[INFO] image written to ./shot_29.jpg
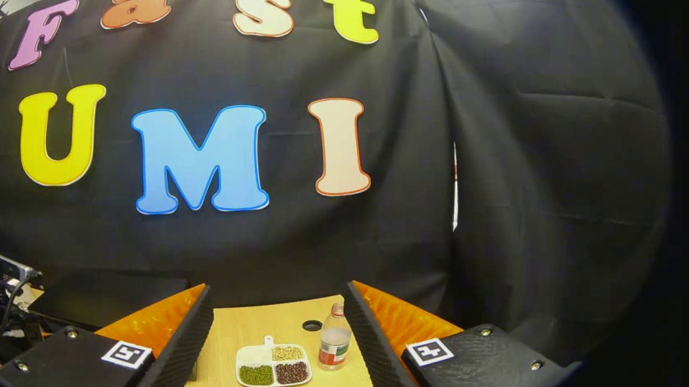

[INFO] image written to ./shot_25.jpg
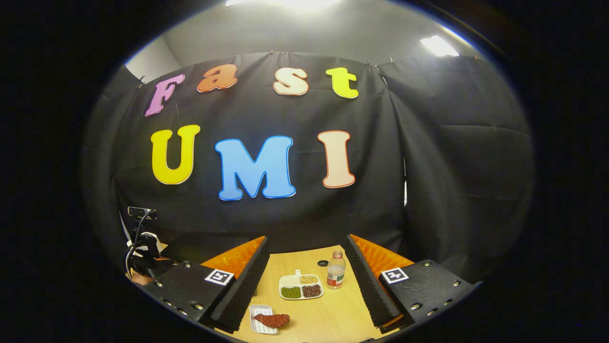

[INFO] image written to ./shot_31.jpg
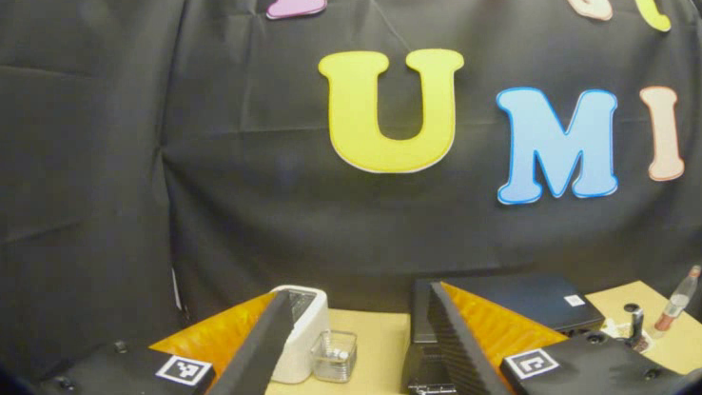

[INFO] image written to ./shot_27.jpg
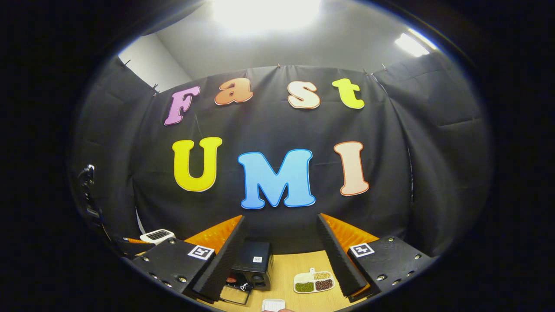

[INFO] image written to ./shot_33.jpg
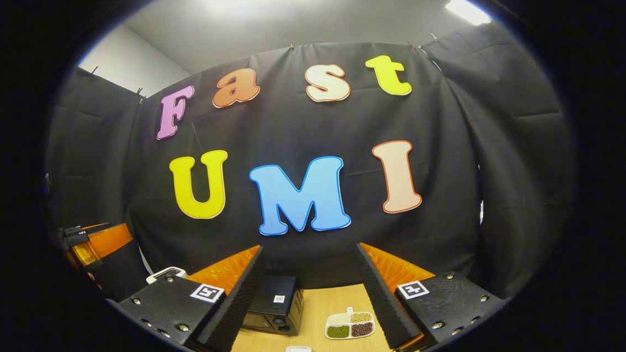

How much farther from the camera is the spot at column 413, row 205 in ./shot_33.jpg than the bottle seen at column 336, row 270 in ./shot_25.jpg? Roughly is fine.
9 inches
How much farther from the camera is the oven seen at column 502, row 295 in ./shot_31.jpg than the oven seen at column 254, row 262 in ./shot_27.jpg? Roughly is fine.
8 inches
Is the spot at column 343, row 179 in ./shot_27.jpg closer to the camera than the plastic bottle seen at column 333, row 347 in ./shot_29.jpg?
No
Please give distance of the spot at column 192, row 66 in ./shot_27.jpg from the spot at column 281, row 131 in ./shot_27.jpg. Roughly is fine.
85 inches
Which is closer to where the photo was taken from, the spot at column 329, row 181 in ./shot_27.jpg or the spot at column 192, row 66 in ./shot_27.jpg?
The spot at column 329, row 181 in ./shot_27.jpg
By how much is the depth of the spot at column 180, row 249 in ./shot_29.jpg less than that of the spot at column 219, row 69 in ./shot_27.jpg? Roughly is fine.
36 inches
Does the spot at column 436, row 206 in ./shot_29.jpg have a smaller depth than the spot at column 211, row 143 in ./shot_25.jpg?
No
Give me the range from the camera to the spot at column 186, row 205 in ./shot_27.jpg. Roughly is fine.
23 inches
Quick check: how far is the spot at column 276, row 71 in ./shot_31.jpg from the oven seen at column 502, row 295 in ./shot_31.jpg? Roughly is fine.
32 inches
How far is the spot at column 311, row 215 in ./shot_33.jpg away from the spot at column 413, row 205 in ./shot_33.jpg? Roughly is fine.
15 inches
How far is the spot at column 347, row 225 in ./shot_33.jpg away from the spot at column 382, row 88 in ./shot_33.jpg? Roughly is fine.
25 inches
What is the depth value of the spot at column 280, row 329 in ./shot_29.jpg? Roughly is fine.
23 inches
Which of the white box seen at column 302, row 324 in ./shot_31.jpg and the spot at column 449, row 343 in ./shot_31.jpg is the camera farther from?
The white box seen at column 302, row 324 in ./shot_31.jpg
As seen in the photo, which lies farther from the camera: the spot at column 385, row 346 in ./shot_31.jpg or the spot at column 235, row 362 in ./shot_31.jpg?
The spot at column 385, row 346 in ./shot_31.jpg
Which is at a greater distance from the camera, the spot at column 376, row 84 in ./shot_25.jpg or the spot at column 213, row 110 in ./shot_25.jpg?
The spot at column 376, row 84 in ./shot_25.jpg
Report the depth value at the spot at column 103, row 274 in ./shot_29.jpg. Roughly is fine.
18 inches
